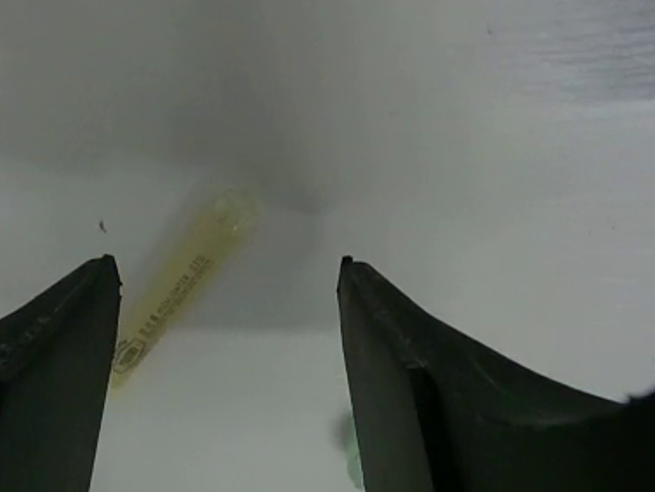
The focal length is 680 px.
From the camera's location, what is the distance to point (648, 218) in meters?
0.158

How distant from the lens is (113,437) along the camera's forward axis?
0.234 m

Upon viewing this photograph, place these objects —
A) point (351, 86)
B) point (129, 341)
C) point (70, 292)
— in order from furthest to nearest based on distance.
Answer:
point (129, 341)
point (351, 86)
point (70, 292)

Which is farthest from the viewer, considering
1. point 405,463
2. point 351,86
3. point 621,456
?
point 351,86

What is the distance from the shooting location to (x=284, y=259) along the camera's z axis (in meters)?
0.176

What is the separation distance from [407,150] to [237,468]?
0.138 m

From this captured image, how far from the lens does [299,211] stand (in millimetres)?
165

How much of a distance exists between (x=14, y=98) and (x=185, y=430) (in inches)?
4.91

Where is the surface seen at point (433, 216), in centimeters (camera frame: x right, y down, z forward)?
(2.4, -0.7, 16.3)

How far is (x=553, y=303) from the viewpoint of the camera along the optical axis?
17.7 centimetres

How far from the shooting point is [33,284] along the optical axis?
190 millimetres

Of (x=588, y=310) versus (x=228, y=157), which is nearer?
(x=228, y=157)

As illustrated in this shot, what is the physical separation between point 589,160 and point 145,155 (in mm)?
100

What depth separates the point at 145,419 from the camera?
0.226 metres

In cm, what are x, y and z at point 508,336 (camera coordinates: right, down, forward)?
(4.7, 2.3, 18.6)

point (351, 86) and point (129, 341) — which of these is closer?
point (351, 86)

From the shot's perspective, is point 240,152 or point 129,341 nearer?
point 240,152

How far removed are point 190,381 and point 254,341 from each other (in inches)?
1.17

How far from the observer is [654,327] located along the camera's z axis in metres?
0.179

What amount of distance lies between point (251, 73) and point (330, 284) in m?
0.062

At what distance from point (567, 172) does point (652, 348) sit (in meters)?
0.060

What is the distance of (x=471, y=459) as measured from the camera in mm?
64

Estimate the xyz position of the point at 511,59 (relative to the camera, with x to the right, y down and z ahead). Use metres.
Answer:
(0.036, -0.037, 0.137)
